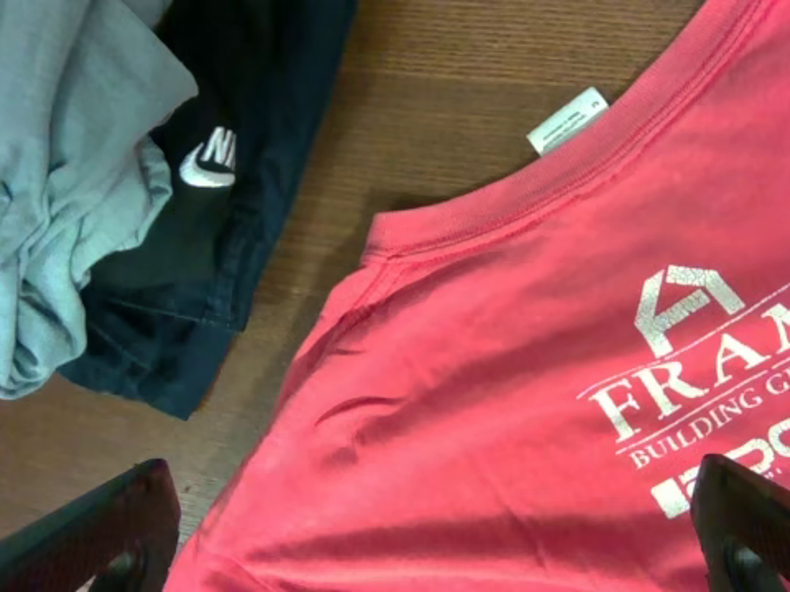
Suppose the arm on whichever side of the frame is closer handles the shirt at 677,301. Is that the right-side arm? yes
Starting from the centre of the picture, which direction leads away from the logo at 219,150, left or right? right
Which side of the photo is the logo not on, left or right? right
